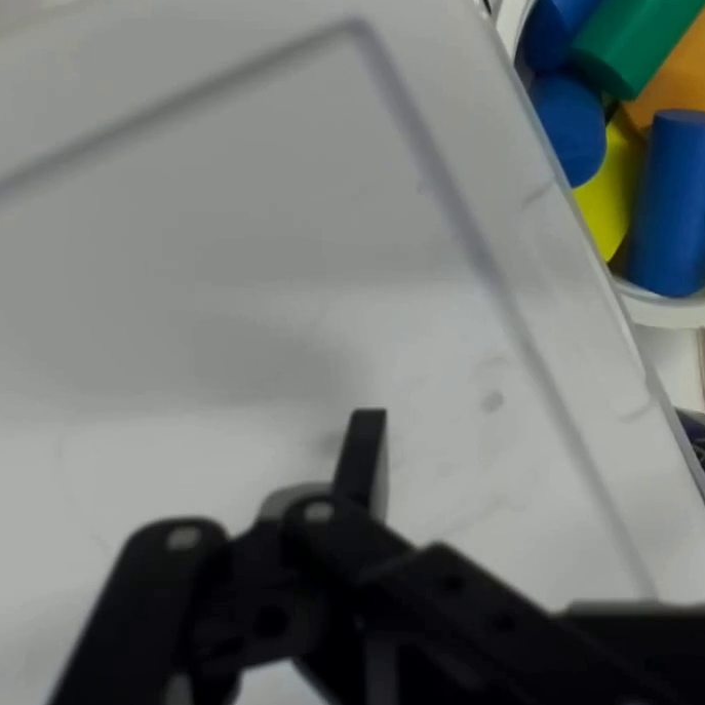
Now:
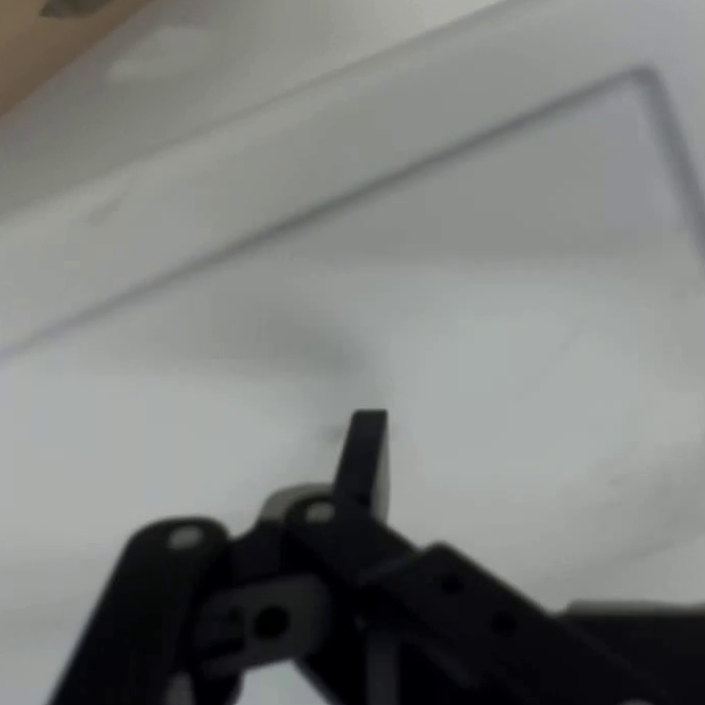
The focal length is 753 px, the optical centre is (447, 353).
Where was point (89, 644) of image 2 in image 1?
on the gripper
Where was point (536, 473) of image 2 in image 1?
hidden
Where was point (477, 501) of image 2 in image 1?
hidden
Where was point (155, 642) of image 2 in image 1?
on the gripper
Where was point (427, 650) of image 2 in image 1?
on the gripper
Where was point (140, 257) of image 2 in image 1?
out of view
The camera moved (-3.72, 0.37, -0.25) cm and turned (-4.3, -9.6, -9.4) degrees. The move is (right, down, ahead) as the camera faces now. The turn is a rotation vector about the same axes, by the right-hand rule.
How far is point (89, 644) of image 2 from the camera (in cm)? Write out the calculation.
In image 1: it moves with the camera, so can't triangulate
Estimated depth ≈ 8.8 cm
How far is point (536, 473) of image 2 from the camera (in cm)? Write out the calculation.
In image 1: hidden, so can't triangulate
Estimated depth ≈ 17.0 cm
